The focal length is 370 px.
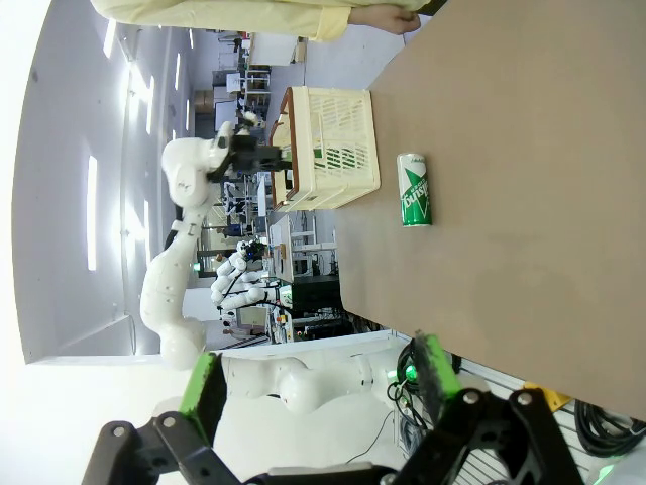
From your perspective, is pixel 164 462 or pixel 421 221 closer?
pixel 164 462

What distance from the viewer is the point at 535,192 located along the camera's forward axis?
395mm

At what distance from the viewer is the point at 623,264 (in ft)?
0.907

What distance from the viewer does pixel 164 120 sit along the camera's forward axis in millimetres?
4720

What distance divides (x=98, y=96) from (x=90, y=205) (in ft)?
3.647

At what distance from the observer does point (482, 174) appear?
49.1cm

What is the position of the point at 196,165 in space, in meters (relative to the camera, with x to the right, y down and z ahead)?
(-0.299, -0.199, 0.811)

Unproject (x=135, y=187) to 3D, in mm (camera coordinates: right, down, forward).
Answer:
(-2238, -743, 3923)

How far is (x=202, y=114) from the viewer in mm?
5185

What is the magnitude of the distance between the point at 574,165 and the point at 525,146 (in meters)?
0.084

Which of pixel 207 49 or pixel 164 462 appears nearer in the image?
pixel 164 462

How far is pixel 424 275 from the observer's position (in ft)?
2.231

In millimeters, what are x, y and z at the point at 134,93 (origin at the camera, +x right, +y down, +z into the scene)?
(-2330, -1934, 3806)

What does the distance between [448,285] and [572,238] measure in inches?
10.81

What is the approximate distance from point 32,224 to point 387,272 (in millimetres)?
2487

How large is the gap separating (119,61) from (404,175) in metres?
4.124

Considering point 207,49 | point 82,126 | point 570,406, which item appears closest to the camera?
point 570,406

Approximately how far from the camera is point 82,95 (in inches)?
101.84

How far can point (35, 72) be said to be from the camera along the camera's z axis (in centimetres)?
180.9

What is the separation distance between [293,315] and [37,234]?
2.151 metres

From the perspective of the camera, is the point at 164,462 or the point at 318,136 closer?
the point at 164,462

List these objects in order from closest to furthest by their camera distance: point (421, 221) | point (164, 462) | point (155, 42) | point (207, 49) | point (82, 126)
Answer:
point (164, 462) → point (421, 221) → point (82, 126) → point (155, 42) → point (207, 49)

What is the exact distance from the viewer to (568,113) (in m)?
0.323
